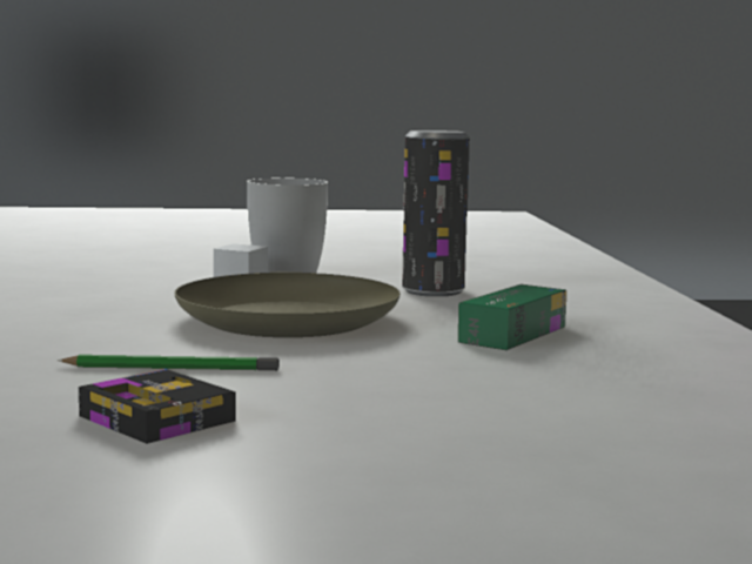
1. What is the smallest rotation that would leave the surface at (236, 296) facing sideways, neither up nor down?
57°
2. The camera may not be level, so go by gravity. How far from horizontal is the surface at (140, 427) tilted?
90°
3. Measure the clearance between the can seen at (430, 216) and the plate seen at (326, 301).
59 mm
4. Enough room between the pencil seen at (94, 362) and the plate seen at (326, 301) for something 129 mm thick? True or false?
false
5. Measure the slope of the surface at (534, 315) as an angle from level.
90°
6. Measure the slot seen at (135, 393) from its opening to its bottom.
5 mm
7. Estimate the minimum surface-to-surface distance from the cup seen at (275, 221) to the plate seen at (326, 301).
73 mm
